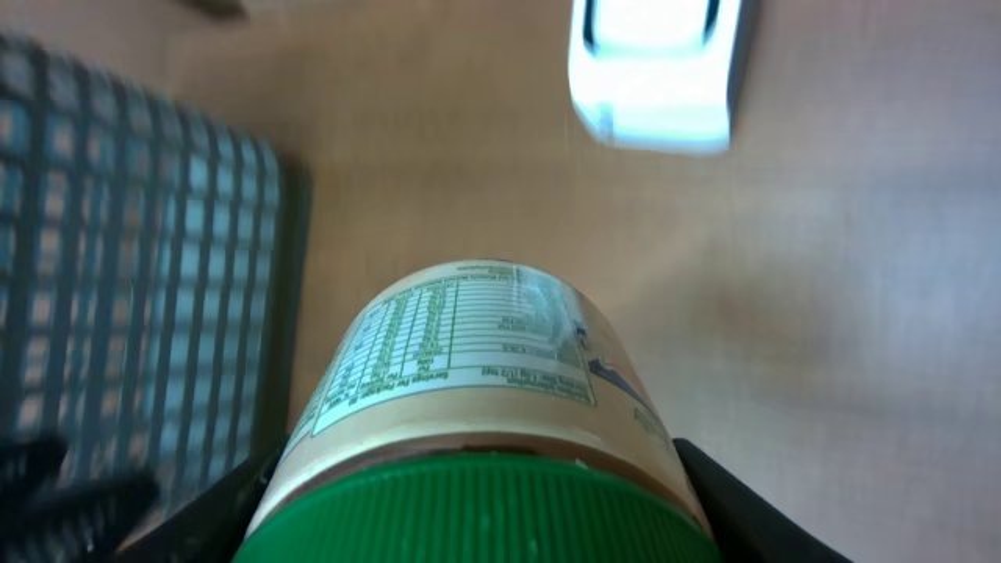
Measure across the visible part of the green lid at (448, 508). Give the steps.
True size: about 4.9 cm
Opposite edges: (283, 508), (671, 508)
Size in the image = 671 - 283 = 388 px
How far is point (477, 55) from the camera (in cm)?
39.4
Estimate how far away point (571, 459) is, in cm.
6.5
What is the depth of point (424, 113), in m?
0.423
